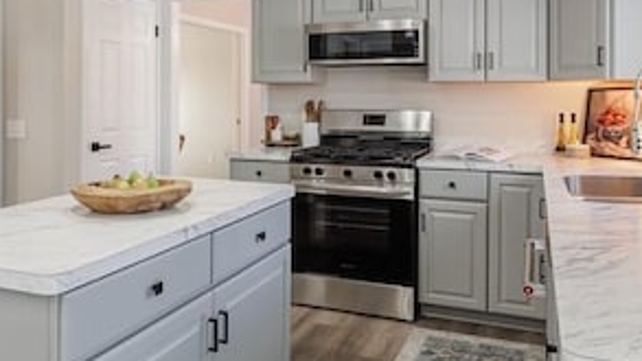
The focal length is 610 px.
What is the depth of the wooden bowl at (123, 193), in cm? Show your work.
Opposite edges: (71, 195), (191, 191)
Physical size ≈ 35.3 cm
Size in pixels = sqrt((191 - 71)^2 + (195 - 191)^2) = 120 px
Depth = focal length * physical size / size in pixels = 610 * 35.3 / 120 = 179.4 cm
